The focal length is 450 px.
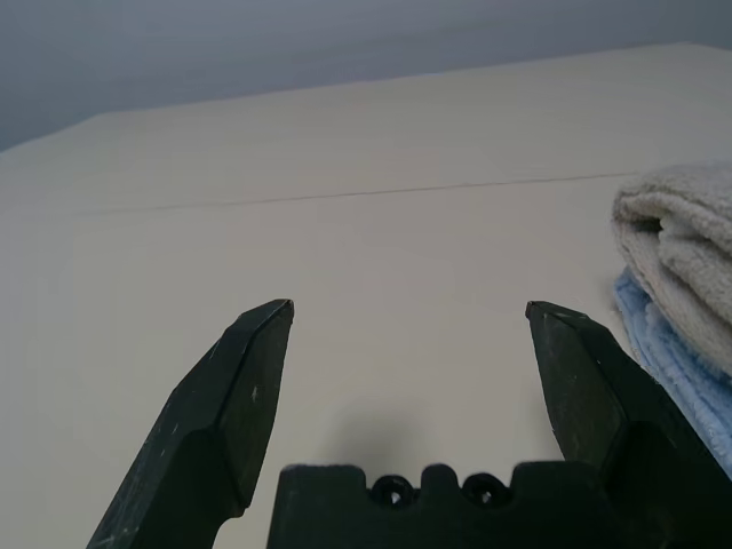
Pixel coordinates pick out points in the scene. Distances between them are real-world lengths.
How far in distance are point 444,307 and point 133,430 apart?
0.483 ft

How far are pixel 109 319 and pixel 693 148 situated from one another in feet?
1.536

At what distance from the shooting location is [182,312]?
249 mm

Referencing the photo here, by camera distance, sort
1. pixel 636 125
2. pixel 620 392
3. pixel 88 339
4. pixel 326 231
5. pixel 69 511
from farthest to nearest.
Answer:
pixel 636 125 > pixel 326 231 > pixel 88 339 > pixel 69 511 > pixel 620 392

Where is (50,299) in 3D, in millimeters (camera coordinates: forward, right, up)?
(282, -196, -13)

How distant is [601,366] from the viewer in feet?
0.286

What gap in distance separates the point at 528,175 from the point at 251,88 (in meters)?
0.784

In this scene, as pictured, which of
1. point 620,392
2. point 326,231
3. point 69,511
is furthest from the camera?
point 326,231

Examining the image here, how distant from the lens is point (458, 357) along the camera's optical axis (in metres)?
0.192

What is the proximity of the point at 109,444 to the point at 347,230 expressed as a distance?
7.77 inches

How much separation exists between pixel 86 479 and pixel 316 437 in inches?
3.24

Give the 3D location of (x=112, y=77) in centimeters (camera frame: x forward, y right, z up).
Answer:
(103.2, -57.5, 46.9)

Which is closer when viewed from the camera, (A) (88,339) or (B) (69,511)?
(B) (69,511)

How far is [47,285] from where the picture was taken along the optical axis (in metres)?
0.301

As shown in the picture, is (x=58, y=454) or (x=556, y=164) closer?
(x=58, y=454)

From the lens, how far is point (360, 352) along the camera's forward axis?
202 mm

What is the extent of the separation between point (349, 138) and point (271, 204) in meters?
0.208

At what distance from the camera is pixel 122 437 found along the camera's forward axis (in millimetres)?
173

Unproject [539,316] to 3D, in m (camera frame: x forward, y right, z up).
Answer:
(0.115, 0.046, -0.010)

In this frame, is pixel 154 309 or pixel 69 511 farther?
pixel 154 309

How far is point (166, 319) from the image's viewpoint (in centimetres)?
24.5

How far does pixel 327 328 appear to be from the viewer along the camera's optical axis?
22.0 centimetres

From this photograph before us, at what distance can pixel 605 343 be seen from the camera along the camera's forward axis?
0.305ft
